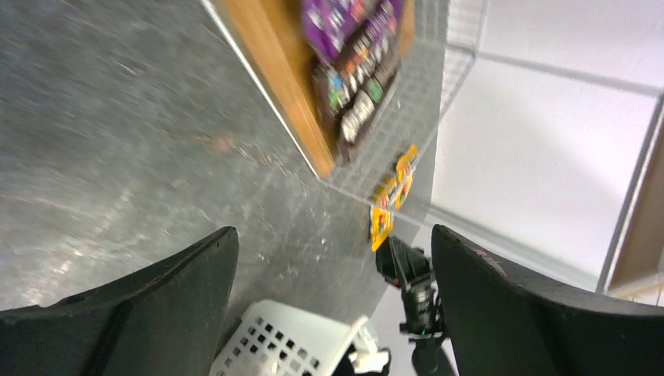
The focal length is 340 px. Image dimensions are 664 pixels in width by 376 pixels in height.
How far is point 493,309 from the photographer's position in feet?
0.288

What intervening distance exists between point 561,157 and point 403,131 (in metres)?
0.340

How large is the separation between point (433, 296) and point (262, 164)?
0.462m

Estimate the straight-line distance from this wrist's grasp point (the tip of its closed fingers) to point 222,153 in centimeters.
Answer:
10.6

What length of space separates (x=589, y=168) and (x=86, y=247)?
0.738m

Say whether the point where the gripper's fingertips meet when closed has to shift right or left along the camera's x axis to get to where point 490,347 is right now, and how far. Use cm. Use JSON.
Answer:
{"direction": "right", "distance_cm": 4.3}

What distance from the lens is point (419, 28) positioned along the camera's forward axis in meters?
0.402

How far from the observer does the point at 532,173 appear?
703mm

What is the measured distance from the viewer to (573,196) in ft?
2.271

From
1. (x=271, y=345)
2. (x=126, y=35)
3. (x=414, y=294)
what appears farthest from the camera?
(x=414, y=294)

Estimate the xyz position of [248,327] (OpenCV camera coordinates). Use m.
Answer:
(-0.081, 0.126, 0.306)

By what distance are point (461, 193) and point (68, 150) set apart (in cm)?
90.0

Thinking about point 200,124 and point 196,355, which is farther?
point 200,124

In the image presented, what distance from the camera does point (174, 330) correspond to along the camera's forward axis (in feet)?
0.293

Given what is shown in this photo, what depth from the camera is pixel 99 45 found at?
5.29 inches

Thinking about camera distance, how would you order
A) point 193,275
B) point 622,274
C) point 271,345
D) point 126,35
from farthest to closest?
point 271,345 → point 622,274 → point 126,35 → point 193,275

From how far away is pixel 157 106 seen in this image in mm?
166

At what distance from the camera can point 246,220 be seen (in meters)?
0.265

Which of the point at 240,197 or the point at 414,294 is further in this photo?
the point at 414,294

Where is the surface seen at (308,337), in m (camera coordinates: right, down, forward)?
(-0.023, 0.122, 0.278)

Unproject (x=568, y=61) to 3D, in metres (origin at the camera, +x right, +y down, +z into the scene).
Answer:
(0.321, -0.177, 0.466)

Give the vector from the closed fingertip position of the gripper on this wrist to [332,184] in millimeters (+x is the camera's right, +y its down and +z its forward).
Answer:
(-3, -24, 222)

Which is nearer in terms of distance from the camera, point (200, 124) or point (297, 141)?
point (200, 124)

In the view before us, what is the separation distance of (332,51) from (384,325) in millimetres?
882

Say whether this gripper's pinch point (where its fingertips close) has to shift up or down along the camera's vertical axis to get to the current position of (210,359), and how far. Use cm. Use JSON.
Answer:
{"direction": "down", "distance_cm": 4.0}

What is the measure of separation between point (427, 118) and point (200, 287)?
548 millimetres

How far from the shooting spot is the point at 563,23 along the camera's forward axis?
0.429 meters
